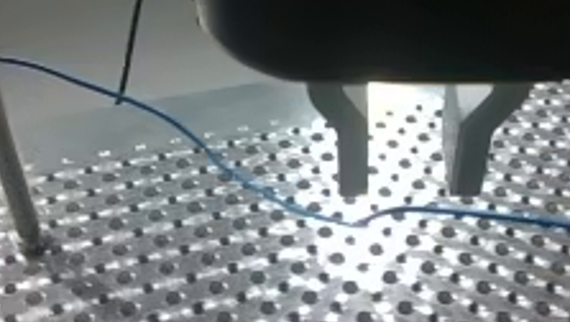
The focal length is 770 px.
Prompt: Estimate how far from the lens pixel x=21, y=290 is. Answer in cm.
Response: ~37.5 cm.

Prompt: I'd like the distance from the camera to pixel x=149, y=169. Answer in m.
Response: ~0.443 m.

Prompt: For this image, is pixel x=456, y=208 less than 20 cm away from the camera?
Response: No.

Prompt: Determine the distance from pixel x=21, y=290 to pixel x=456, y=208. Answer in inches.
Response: ~8.6 in.

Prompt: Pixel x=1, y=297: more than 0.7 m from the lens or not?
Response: No.

